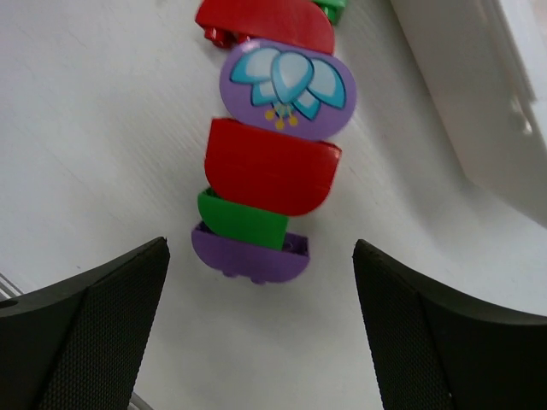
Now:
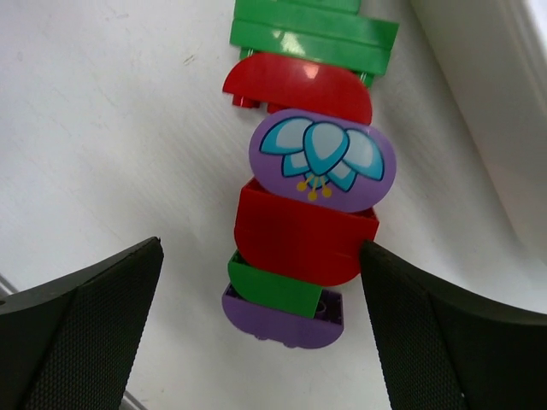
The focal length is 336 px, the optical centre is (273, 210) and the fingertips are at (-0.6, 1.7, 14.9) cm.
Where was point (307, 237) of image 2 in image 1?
[275, 166]
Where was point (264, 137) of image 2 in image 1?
[234, 66]
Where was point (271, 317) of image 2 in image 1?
[240, 251]
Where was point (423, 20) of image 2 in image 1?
out of view
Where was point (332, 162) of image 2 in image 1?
[298, 91]
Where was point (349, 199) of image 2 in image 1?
[314, 127]
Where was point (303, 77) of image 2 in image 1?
[271, 7]
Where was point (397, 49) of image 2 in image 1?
out of view
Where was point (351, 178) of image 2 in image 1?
[316, 106]
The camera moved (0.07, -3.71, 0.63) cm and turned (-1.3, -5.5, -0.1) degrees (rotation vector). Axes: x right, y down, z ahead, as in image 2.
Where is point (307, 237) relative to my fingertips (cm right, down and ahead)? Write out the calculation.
Same point in image 1: (275, 166)
Lens distortion: small
With the camera's turn undone = (275, 166) rotated by (1.3, 5.5, 0.1) degrees = (308, 158)
Parallax in y = 158 - 237 = -79 px
Pixels from centre = 158 - 210 = -52 px
Depth = (focal length * move down - pixels from centre * move ahead) / parallax = (336 * (-3.71) - (-52) * 0.63) / (-79) = (-1246.56 - (-32.76)) / (-79) = -1213.8 / (-79) = 15.4 cm
Right of the camera = (x - centre x) * depth / focal length = (307 - 273) * 15.4 / 336 = 1.6 cm
Down from the camera = (y - centre y) * depth / focal length = (237 - 210) * 15.4 / 336 = 1.2 cm
From the fingertips = (right, down, depth) - fingertips = (1.6, 1.2, 15.4) - (-0.6, 1.7, 14.9) = (2.2, -0.5, 0.5) cm
Between the fingers? maybe
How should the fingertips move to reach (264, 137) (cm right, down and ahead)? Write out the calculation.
Same point in image 1: (234, 66)
Lens distortion: small
With the camera's turn undone = (234, 66) rotated by (1.3, 5.5, 0.1) degrees = (266, 58)
Parallax in y = 58 - 137 = -79 px
Pixels from centre = 58 - 210 = -152 px
Depth = (focal length * move down - pixels from centre * move ahead) / parallax = (336 * (-3.71) - (-152) * 0.63) / (-79) = (-1246.56 - (-95.76)) / (-79) = -1150.8 / (-79) = 14.6 cm
Right of the camera = (x - centre x) * depth / focal length = (264 - 273) * 14.6 / 336 = -0.4 cm
Down from the camera = (y - centre y) * depth / focal length = (137 - 210) * 14.6 / 336 = -3.2 cm
From the fingertips = (right, down, depth) - fingertips = (-0.4, -3.2, 14.6) - (-0.6, 1.7, 14.9) = (0.2, -4.9, -0.3) cm
Between the fingers? no
